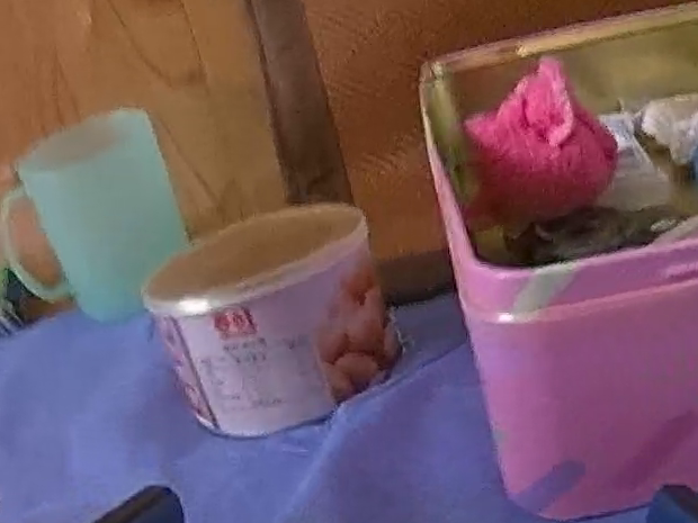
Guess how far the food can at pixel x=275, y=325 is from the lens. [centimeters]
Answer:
26.5 centimeters from the camera.
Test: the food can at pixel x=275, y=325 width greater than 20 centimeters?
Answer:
nope
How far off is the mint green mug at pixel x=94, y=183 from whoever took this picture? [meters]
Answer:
Maybe 0.411 meters.
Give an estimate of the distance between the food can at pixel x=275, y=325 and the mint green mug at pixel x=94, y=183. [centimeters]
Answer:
Just about 20.1 centimeters.
